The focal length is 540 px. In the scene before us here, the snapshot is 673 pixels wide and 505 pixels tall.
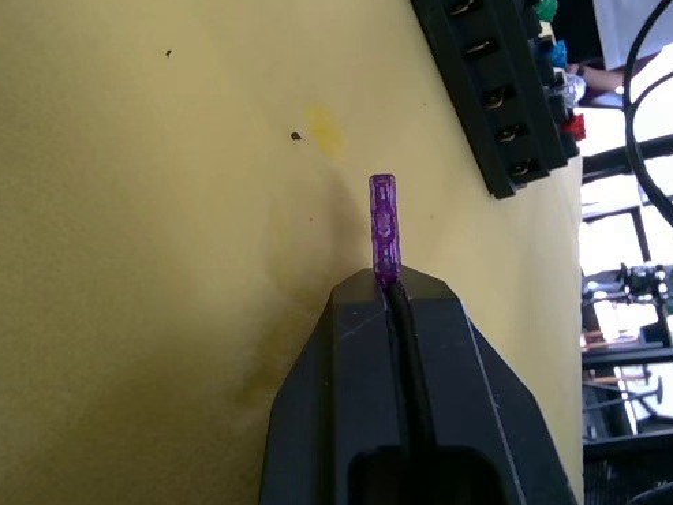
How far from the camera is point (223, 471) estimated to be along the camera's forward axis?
6.8 cm

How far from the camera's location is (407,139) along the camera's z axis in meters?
0.145

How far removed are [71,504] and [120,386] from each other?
0.012 m

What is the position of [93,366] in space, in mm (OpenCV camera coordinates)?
(-26, 12, 57)

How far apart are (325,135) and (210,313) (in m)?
0.049

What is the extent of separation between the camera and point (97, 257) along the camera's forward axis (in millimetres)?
60

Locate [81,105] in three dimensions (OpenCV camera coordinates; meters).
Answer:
(-0.030, -0.017, 0.062)

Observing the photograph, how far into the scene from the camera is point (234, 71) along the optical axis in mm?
87

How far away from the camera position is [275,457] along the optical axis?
6.2cm

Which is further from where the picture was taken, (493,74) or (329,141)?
(493,74)

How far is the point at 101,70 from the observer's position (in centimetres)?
6.5

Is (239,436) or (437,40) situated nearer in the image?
(239,436)

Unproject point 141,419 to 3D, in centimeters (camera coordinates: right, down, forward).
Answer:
(-2.2, 1.9, 6.1)

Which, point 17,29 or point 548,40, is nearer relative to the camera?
point 17,29

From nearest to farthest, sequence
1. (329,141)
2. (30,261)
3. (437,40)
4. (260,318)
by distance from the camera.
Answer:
(30,261) < (260,318) < (329,141) < (437,40)

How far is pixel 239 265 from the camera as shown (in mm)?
79

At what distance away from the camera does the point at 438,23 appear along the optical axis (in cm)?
17.4

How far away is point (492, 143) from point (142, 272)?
0.158 meters

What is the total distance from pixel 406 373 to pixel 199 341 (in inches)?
1.06

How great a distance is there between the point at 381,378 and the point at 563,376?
21.6 centimetres

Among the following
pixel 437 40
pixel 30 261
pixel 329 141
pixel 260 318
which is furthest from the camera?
pixel 437 40

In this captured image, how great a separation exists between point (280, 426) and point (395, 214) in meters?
0.048

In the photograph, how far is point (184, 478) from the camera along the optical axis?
63 millimetres
